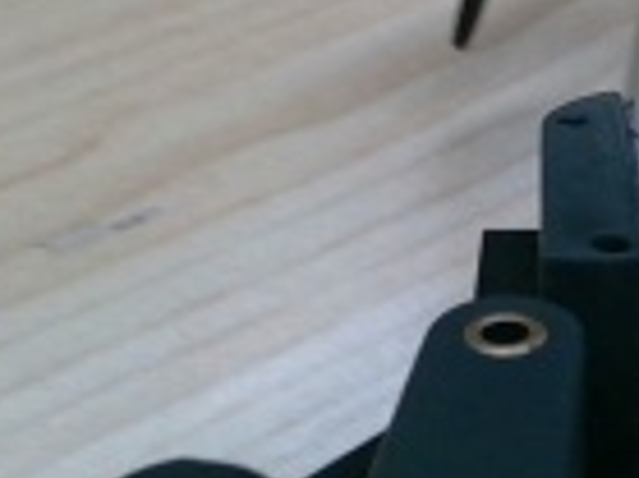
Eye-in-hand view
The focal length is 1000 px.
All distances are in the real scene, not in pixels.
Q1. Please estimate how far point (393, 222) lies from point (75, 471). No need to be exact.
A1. Around 6 centimeters, point to point.

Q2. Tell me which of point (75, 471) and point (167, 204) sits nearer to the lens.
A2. Pretty sure it's point (75, 471).

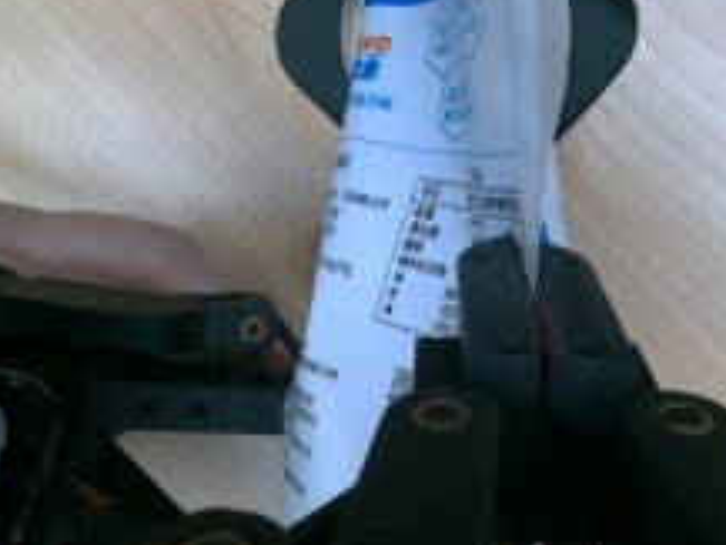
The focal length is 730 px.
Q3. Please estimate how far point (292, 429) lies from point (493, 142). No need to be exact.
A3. Around 7 centimeters, point to point.

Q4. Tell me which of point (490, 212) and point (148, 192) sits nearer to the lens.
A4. Pretty sure it's point (490, 212).

